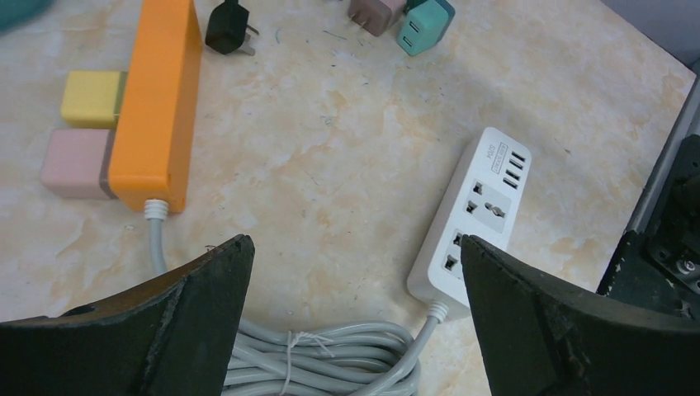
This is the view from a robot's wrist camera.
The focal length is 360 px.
With scissors working down from the picture's top, which of the white power strip or the black plug do they reach first? The black plug.
After a vertical cut through the gripper's center, which piece, right or left, should I keep to hold on to the black plug? Left.
If the black plug were moved halfway toward the white power strip, would it then be right of the white power strip in the camera's view? No.
Seen from the camera, to align the gripper with the white power strip, should I move the gripper right or left? Right.
